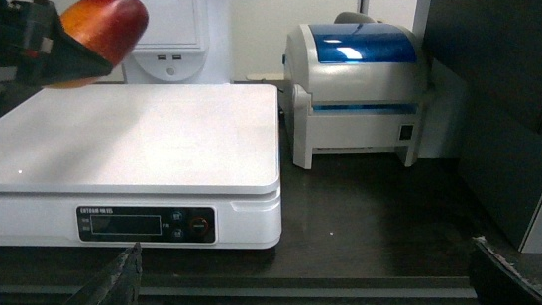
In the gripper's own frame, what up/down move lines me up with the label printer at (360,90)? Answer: 98 millimeters down.
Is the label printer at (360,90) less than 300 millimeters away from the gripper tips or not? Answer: No.
